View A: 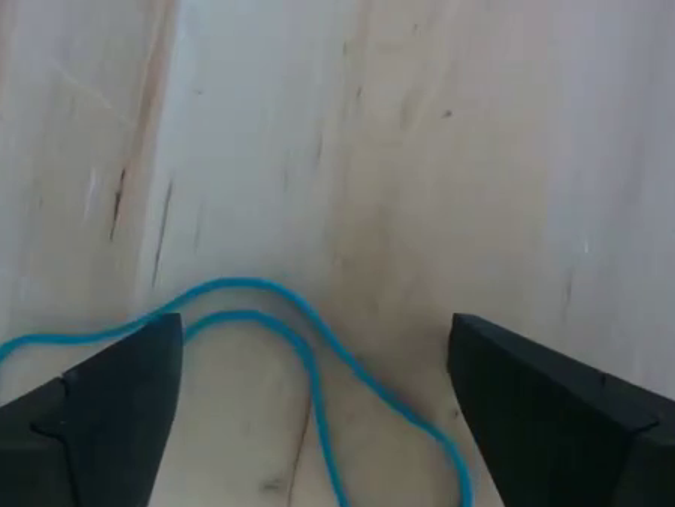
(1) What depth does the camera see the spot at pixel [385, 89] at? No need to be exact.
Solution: The camera is 4 inches from the spot at pixel [385, 89].
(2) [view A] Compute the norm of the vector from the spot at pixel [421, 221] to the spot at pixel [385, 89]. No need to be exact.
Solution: I'd say 1 inch.
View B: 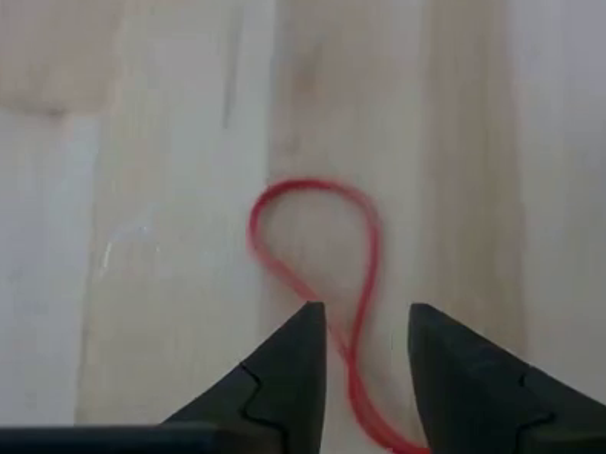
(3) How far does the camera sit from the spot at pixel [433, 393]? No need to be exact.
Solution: Somewhere near 3 inches.
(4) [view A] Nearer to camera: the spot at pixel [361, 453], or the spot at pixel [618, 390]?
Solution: That's the spot at pixel [618, 390].
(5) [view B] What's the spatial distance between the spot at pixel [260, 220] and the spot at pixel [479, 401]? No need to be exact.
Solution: 3 inches
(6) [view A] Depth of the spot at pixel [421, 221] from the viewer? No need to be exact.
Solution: It's about 4 inches away.
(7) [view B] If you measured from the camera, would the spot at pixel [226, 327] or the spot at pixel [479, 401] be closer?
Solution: I'd say the spot at pixel [479, 401].
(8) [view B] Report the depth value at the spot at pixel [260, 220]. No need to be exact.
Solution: That's 6 inches.
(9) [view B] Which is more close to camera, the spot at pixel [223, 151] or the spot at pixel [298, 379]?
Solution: The spot at pixel [298, 379], it seems.
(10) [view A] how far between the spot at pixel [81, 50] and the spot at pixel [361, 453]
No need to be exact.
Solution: Roughly 4 inches.
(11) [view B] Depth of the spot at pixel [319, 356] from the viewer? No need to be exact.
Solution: Depth: 3 inches.
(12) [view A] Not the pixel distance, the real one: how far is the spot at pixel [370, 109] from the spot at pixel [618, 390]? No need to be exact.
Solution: Close to 3 inches.
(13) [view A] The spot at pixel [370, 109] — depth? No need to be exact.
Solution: I'd estimate 4 inches.
